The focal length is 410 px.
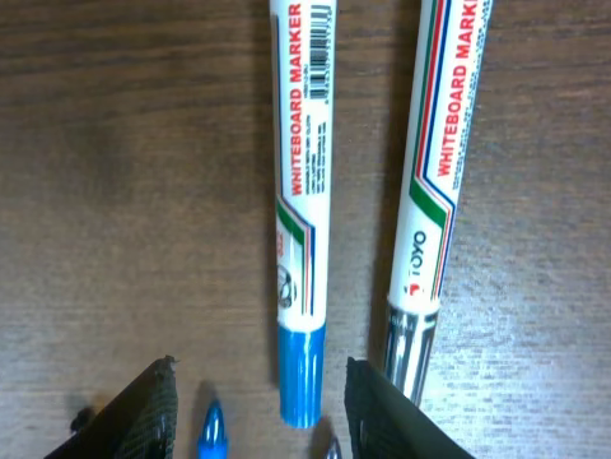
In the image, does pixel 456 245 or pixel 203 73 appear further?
pixel 456 245

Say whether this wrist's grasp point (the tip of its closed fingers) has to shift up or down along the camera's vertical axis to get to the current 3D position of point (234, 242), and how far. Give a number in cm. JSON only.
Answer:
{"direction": "up", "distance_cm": 3.0}

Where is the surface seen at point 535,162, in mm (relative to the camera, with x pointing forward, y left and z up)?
(127, -67, 20)

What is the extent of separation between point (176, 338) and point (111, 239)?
0.041 m

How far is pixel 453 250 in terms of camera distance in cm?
13.5

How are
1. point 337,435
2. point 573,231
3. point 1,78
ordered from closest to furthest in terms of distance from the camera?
point 1,78
point 573,231
point 337,435

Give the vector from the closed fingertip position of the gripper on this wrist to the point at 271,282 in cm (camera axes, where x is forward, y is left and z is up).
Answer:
(4.1, 0.1, 1.7)

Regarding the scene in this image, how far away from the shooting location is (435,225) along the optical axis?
0.116 m

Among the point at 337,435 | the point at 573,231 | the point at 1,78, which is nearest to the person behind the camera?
the point at 1,78

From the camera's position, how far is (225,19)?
10.8 centimetres

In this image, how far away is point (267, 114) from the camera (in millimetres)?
117

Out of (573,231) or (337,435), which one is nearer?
(573,231)

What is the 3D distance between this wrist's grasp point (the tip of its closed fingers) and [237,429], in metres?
0.076

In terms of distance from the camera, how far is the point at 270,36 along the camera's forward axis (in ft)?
0.362

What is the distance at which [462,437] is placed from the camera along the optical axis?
0.162 meters

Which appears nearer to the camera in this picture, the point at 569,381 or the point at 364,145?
the point at 364,145

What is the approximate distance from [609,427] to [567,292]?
0.202 ft

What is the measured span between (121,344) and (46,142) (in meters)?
0.073

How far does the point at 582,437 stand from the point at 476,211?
102mm

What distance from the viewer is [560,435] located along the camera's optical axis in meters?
0.163

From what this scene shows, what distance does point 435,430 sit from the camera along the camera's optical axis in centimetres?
6.5

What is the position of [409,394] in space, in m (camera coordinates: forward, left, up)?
(0.138, -0.033, -0.054)

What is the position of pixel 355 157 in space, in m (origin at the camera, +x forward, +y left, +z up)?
(0.123, -0.014, 0.021)

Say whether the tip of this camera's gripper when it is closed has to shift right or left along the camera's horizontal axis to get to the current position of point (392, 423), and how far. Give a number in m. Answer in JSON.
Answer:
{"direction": "right", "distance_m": 0.023}

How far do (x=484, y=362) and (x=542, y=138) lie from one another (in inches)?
3.04

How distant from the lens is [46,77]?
110mm
